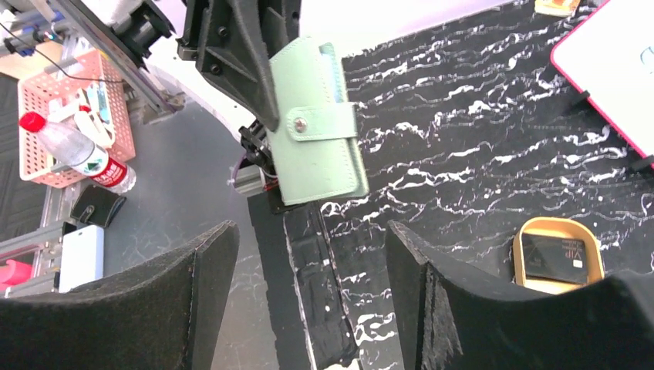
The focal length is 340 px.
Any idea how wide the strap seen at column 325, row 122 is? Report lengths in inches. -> 0.8 inches.
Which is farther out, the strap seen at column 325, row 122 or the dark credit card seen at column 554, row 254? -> The dark credit card.
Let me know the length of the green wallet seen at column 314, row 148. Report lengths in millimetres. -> 105 millimetres.
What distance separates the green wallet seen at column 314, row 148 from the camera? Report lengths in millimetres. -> 223 millimetres.
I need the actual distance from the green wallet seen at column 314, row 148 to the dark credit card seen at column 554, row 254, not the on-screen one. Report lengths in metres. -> 0.451 metres.
